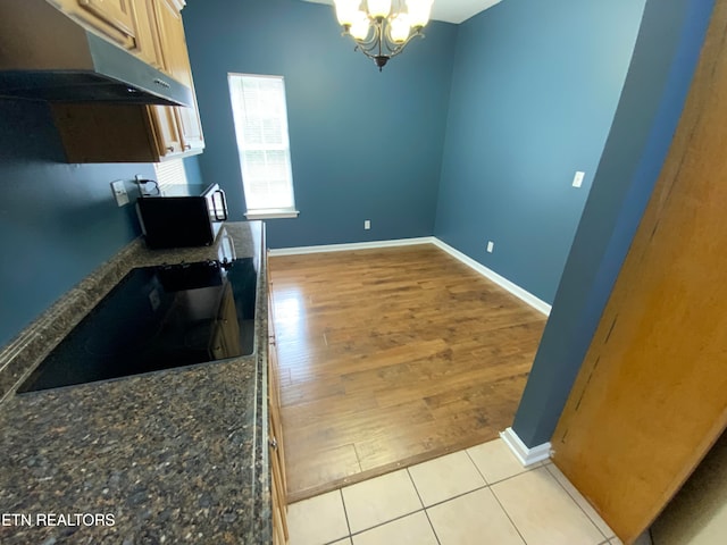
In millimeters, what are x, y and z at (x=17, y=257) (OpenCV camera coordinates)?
(-1021, -45, 868)

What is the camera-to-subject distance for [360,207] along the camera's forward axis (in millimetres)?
3889

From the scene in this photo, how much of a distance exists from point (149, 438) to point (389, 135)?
3738 mm

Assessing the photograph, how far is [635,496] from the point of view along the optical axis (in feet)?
3.63

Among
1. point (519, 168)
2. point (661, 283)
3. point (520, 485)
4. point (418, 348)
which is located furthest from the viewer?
point (519, 168)

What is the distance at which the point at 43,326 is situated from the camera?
2.93 feet

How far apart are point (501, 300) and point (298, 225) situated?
252cm

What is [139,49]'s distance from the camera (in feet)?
3.36

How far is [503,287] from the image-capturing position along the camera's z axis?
10.5ft

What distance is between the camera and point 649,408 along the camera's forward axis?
103 cm

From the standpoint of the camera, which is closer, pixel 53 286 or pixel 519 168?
pixel 53 286

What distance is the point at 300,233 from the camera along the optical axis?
380 cm

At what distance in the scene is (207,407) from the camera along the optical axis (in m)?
0.66

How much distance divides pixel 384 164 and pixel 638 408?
337 centimetres

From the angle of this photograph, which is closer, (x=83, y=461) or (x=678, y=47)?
(x=83, y=461)

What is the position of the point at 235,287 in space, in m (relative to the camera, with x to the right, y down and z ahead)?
(-0.53, 0.06, 1.21)

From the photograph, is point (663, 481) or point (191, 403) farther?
point (663, 481)

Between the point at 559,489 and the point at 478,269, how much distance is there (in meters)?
2.48

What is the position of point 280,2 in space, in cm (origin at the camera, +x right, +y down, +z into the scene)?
(-81, -261, 284)

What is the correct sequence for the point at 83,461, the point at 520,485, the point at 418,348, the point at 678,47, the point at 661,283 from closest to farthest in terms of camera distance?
the point at 83,461 → the point at 678,47 → the point at 661,283 → the point at 520,485 → the point at 418,348

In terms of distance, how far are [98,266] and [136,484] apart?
1117mm

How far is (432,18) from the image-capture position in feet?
10.7

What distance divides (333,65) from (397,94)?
79cm
